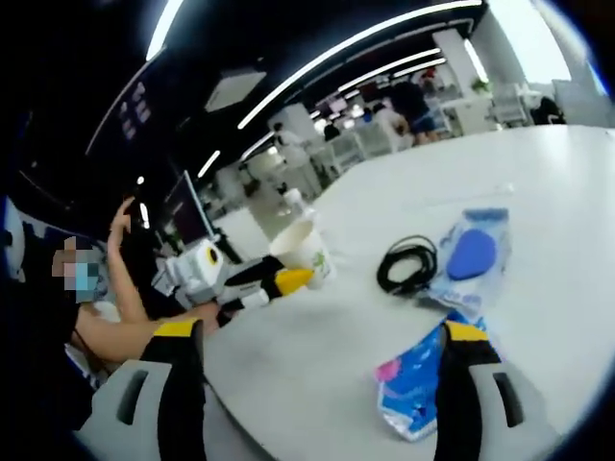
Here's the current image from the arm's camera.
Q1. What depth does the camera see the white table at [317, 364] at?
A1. 24.5 cm

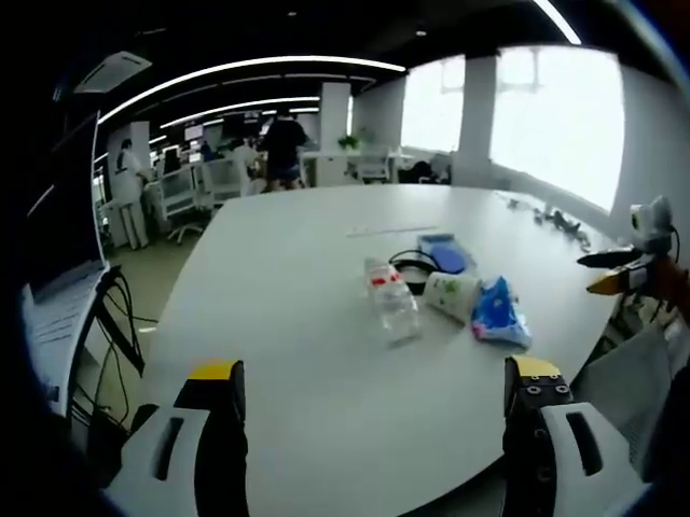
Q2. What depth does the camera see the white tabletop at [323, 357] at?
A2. 28.1 cm

